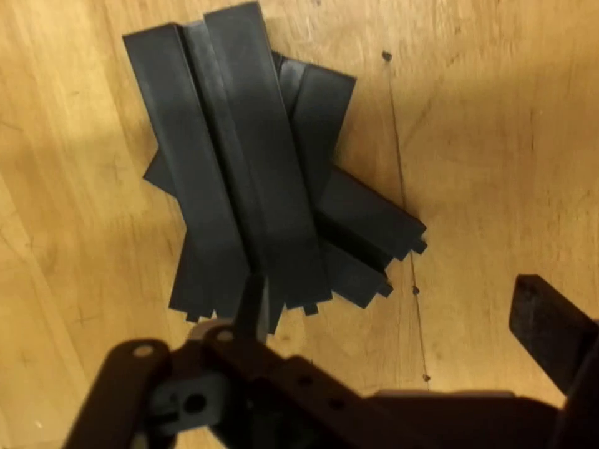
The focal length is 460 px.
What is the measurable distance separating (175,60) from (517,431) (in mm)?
188

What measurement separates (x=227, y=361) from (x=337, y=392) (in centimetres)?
2.9

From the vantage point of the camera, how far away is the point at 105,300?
0.951 ft

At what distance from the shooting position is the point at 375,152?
26.1 cm

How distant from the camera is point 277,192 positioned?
224mm

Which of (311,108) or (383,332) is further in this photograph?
(383,332)

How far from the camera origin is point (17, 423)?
12.58 inches

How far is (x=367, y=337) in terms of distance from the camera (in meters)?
0.298

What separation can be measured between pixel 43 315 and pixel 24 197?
0.077 meters

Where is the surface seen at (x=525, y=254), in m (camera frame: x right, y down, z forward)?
(0.139, 0.019, 0.279)

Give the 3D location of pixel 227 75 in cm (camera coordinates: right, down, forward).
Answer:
(-3.3, -6.8, 20.8)

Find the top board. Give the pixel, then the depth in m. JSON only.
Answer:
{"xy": [241, 156], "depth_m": 0.222}

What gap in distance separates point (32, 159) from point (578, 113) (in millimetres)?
308

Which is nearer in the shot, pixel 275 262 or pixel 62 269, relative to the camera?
pixel 275 262

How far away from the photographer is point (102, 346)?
0.986ft

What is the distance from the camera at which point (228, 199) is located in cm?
22.5

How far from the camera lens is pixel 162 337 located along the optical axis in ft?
0.978

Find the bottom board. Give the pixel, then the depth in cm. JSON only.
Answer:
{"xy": [369, 212], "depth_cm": 25.8}

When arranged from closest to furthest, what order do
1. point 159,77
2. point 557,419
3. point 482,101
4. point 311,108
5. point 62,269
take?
1. point 557,419
2. point 159,77
3. point 311,108
4. point 482,101
5. point 62,269
